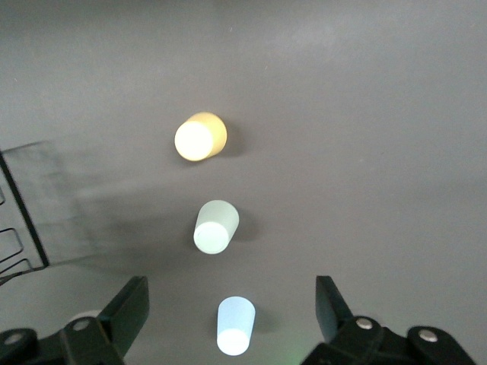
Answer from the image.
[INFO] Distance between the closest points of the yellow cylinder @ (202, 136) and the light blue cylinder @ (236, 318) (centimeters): 30
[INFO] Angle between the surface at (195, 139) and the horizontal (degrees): 2
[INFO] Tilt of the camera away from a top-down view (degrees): 15
